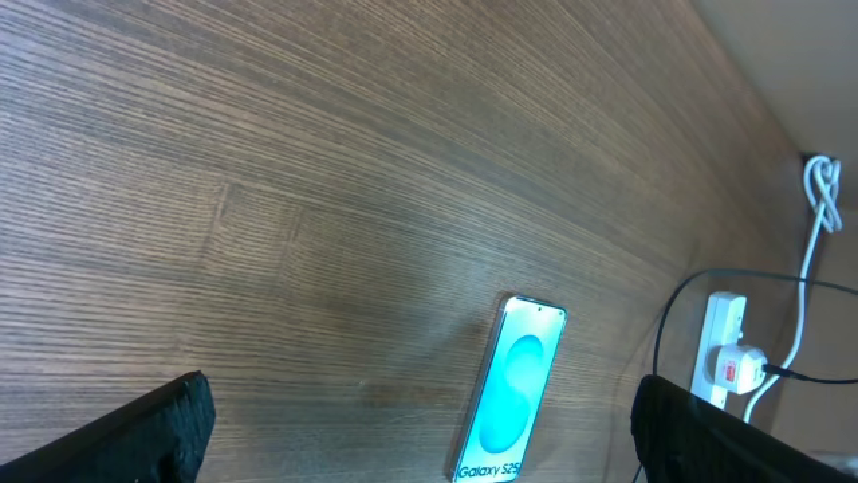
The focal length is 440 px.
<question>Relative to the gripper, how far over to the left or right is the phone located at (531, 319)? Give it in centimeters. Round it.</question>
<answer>Estimate: 8 cm right.</answer>
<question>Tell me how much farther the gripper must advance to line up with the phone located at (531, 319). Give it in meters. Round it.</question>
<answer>Still 0.20 m.</answer>
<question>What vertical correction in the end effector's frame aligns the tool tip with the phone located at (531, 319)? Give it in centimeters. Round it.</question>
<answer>It's 12 cm down.</answer>
